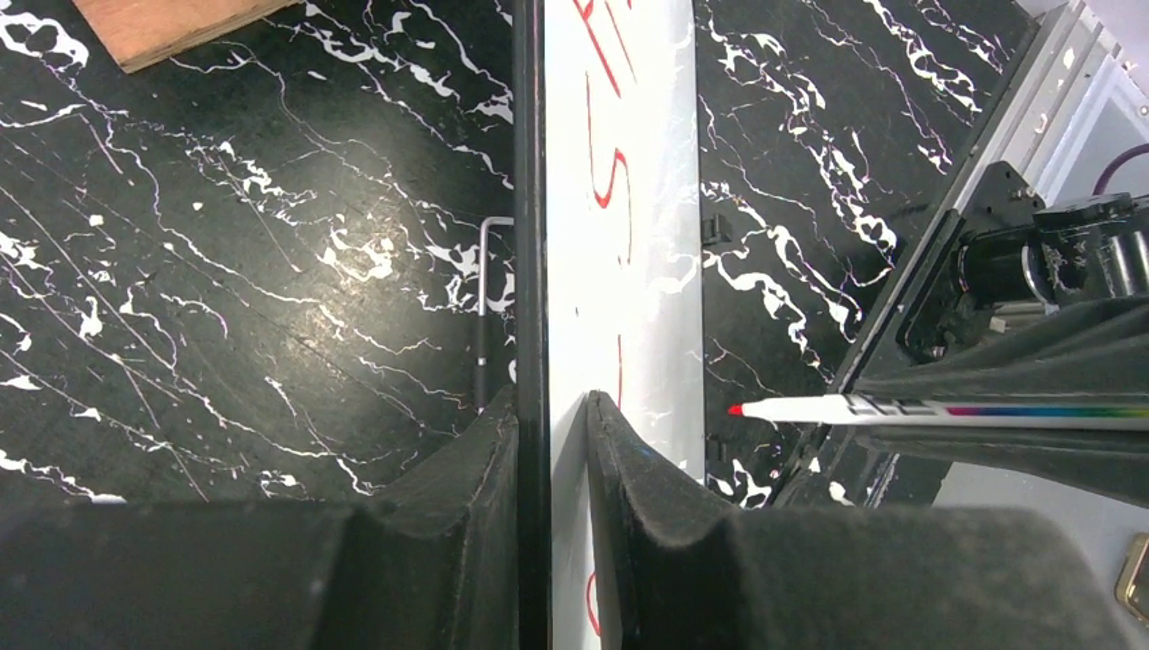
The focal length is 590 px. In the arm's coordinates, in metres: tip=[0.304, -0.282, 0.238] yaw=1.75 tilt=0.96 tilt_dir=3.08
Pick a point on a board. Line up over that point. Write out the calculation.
Board: at (145, 30)
Where the gripper would land: (444, 374)
Error right in the picture ≈ -0.160 m
Error up in the picture ≈ 0.180 m
Picture right, in the arm's axes = (cos(yaw), sin(yaw)) = (cos(1.75), sin(1.75)) = (-0.178, 0.984)
Picture up, in the arm's axes = (-sin(yaw), cos(yaw)) = (-0.984, -0.178)
Move = error right × picture right + error up × picture up = -0.160 × (-0.178, 0.984) + 0.180 × (-0.984, -0.178) = (-0.149, -0.189) m
New position = tip + move = (0.304, -0.282) + (-0.149, -0.189) = (0.155, -0.471) m
Length of the move = √((-0.149)² + (-0.189)²) = 0.241 m
Lined up to begin with (within 0.02 m)? 0.241 ≥ 0.02, so no
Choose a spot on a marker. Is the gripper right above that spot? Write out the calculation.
Marker: at (831, 409)
Where the gripper would land: (444, 374)
Error right in the picture ≈ 0.098 m
Error up in the picture ≈ -0.007 m
Picture right, in the arm's axes = (cos(yaw), sin(yaw)) = (cos(1.75), sin(1.75)) = (-0.178, 0.984)
Picture up, in the arm's axes = (-sin(yaw), cos(yaw)) = (-0.984, -0.178)
Move = error right × picture right + error up × picture up = 0.098 × (-0.178, 0.984) + (-0.007) × (-0.984, -0.178) = (-0.011, 0.098) m
New position = tip + move = (0.304, -0.282) + (-0.011, 0.098) = (0.293, -0.184) m
Length of the move = √((-0.011)² + 0.098²) = 0.099 m
Lined up (within 0.02 m)? 0.099 ≥ 0.02, so no
